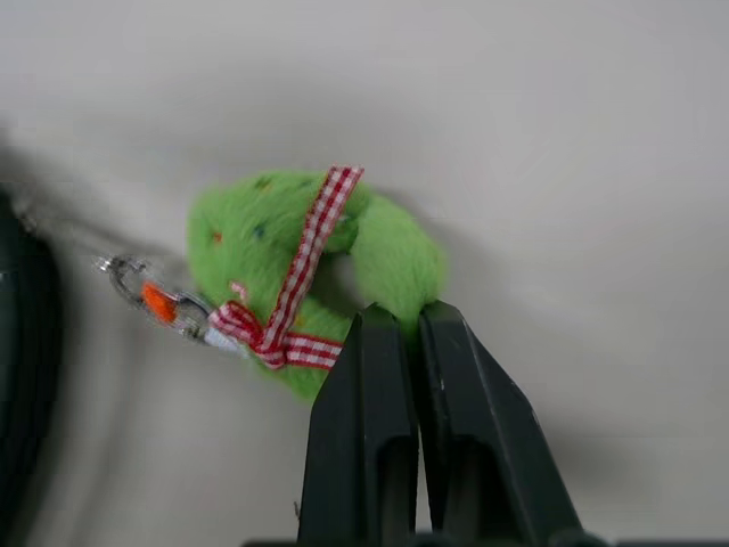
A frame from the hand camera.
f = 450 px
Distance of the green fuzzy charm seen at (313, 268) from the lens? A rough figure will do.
Approximately 4 inches.
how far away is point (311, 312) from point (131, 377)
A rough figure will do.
Estimated: 2 inches.
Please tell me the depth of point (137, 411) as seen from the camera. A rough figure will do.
5 inches or so.
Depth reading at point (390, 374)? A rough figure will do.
Looks like 3 inches.
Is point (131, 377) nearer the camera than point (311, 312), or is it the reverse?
Point (311, 312) is closest.
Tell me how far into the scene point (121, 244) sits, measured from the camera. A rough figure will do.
5 inches, roughly.
